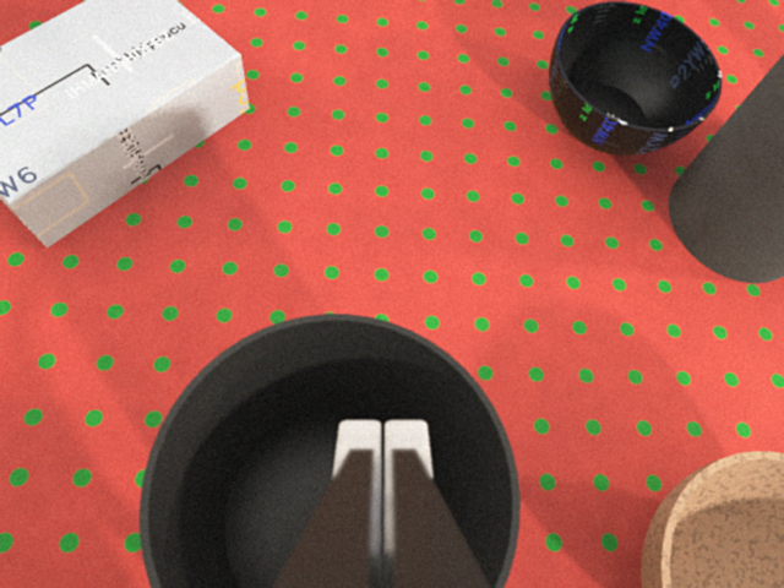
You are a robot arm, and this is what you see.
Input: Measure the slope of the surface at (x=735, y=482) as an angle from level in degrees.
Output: 66 deg
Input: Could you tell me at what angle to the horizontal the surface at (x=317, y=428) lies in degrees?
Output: 0 deg
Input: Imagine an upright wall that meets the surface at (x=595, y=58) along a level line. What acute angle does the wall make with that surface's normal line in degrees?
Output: 56 deg
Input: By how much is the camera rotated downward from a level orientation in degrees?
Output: 65 deg
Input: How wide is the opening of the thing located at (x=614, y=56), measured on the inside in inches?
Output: 3 in
